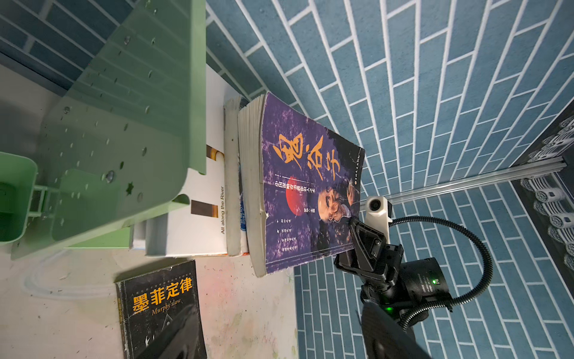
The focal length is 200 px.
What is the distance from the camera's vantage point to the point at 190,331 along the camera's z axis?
8.2cm

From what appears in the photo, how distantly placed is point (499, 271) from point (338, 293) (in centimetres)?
53.5

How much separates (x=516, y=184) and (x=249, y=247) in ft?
3.221

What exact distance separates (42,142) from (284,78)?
0.387 m

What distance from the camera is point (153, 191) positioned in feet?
0.396

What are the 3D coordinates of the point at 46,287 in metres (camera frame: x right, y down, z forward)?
(-0.338, 0.123, 0.290)

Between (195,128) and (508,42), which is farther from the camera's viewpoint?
(508,42)

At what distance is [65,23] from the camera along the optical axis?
285 mm

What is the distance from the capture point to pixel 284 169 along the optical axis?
20.6 centimetres

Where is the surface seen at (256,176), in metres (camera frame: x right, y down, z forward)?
(-0.020, -0.017, 0.182)

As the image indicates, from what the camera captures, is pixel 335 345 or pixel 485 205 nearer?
pixel 485 205

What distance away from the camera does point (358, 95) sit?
40.2cm

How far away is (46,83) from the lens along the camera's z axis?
1.144 ft

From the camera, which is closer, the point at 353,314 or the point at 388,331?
the point at 388,331

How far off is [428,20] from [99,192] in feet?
1.468

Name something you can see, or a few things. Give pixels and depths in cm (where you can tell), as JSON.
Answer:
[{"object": "purple book", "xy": [304, 185], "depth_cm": 23.3}, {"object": "small green cup", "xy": [12, 199]}, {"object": "light-green shelf", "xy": [125, 109], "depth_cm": 16.5}, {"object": "black book", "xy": [162, 308], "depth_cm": 40.1}, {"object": "white book", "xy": [199, 230], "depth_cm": 15.9}]

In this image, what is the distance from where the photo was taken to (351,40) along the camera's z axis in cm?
31.1

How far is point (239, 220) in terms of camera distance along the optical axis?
0.181 meters
